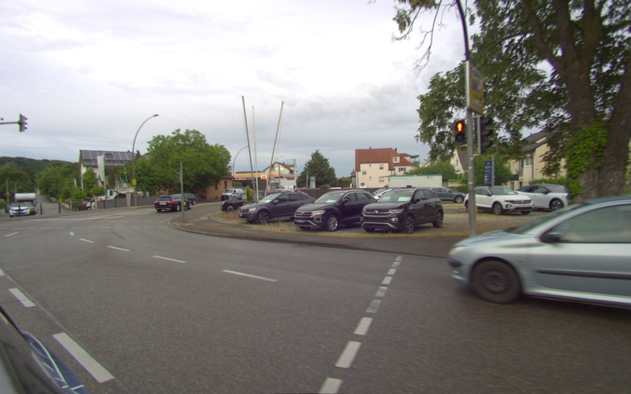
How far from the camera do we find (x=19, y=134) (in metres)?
18.2

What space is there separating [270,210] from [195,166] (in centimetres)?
3208

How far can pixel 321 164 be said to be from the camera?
68500mm

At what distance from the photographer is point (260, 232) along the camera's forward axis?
44.2 feet

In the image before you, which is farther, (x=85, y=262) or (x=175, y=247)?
(x=175, y=247)

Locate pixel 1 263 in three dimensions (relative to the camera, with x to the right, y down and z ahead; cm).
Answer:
(-757, 161, 802)

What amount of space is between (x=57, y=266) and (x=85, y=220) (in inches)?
693

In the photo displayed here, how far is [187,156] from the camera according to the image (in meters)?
43.3

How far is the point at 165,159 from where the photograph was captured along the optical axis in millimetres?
47372

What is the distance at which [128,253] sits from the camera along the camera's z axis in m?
9.56

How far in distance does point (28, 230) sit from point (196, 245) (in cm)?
1139

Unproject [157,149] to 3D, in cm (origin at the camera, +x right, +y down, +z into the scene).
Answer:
(-2131, -631, 4560)

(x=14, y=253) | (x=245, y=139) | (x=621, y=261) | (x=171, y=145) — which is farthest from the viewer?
(x=171, y=145)

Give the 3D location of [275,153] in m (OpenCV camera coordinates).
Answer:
(-2.18, -2.60, 20.52)

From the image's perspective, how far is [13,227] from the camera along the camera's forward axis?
17944mm

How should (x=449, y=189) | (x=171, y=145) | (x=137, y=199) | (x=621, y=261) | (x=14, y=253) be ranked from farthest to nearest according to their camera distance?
(x=171, y=145) > (x=137, y=199) > (x=449, y=189) > (x=14, y=253) > (x=621, y=261)

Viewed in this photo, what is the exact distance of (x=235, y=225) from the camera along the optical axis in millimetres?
16037

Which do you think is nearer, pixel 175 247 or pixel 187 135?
pixel 175 247

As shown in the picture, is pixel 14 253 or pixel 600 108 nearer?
pixel 600 108

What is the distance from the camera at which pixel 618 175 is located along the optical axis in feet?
24.2

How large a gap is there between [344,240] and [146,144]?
44.5m

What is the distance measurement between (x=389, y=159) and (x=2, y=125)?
7053 centimetres

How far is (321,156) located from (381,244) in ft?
200
